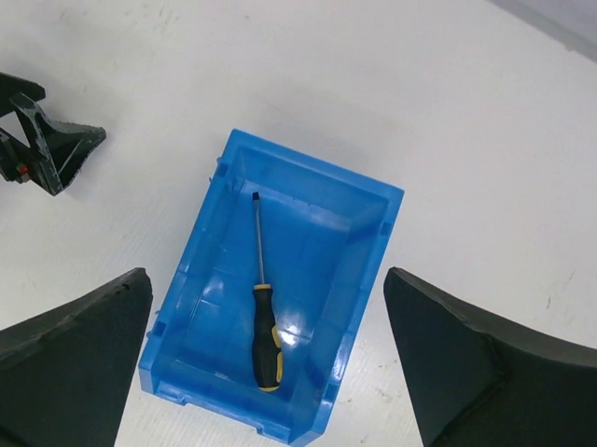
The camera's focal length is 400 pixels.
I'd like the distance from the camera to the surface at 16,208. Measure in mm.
404 mm
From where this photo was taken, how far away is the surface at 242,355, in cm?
40.4 cm
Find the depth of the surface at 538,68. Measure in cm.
49.1 cm
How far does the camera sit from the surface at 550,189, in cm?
47.2 cm
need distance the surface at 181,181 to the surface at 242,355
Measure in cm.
19.4 cm
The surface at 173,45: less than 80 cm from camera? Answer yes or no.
yes
